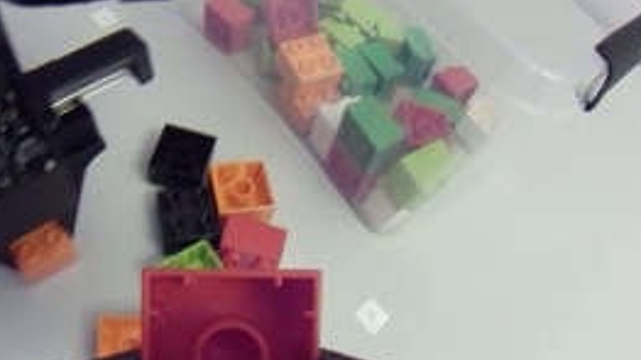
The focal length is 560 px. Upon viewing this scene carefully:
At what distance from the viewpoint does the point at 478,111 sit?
22.1 centimetres

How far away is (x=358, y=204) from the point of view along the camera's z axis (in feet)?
1.101

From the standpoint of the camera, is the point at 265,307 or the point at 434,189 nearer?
the point at 265,307

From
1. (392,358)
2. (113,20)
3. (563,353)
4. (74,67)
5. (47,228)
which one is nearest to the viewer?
(74,67)

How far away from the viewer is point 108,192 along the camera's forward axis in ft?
1.009

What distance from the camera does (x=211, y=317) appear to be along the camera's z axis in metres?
0.096

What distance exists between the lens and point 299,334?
98 mm

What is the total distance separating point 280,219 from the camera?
327 mm

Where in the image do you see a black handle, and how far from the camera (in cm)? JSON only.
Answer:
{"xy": [627, 47], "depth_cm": 20.0}

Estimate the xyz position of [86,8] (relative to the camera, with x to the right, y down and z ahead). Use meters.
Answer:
(-0.174, -0.134, 0.384)

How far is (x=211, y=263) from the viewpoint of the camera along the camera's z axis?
0.915ft

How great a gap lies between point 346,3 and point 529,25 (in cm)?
16.1

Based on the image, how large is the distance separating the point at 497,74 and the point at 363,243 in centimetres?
17.0

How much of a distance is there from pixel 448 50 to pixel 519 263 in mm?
195

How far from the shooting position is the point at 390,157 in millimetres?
289

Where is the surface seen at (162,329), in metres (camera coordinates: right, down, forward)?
(-0.028, 0.027, 0.094)

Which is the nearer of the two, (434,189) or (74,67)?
(74,67)

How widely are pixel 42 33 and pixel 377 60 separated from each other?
0.254 m
